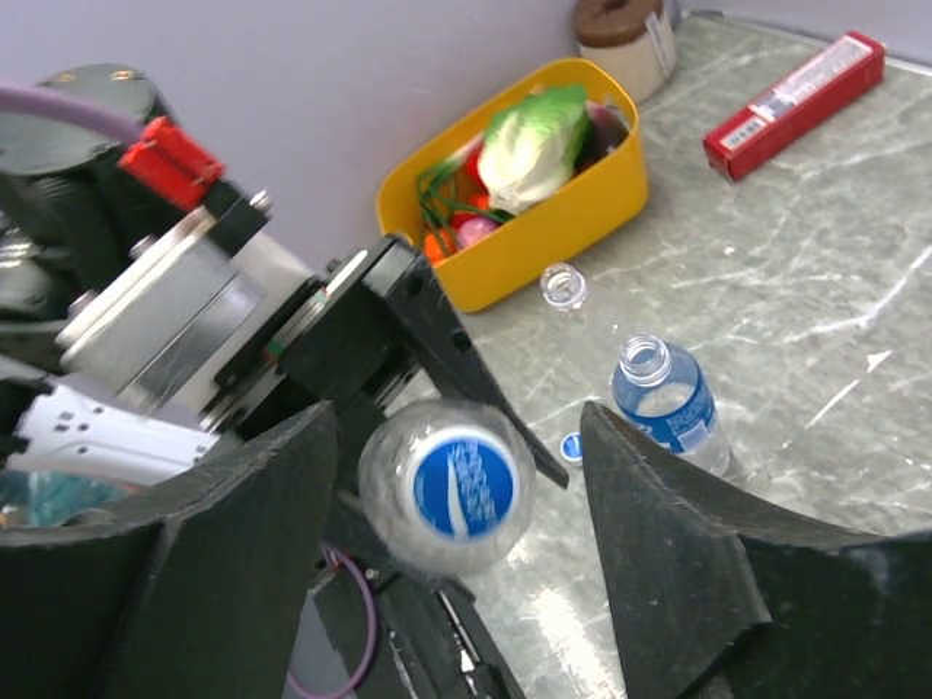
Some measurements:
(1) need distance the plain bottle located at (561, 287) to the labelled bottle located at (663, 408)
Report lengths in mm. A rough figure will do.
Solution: 112
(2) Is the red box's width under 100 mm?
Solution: Yes
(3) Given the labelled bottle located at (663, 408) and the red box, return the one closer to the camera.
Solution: labelled bottle
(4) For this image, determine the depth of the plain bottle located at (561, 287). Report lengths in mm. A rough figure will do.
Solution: 419
